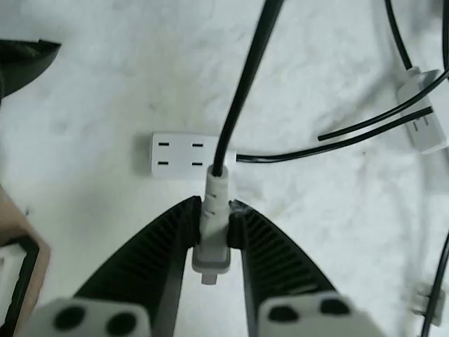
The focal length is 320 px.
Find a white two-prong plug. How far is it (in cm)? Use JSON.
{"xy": [210, 242], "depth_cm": 12.8}
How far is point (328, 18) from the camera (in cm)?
23.4
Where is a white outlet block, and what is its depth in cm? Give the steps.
Location: (184, 154)
Opposite edges: (184, 133), (184, 178)
Apparent span = 178 - 133 = 45 px
True span: about 3.2 cm
Distance from the camera = focal length * true span / apparent span = 320 * 3.2 / 45 = 22.8 cm
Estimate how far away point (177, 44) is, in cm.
23.3
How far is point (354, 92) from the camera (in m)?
0.229
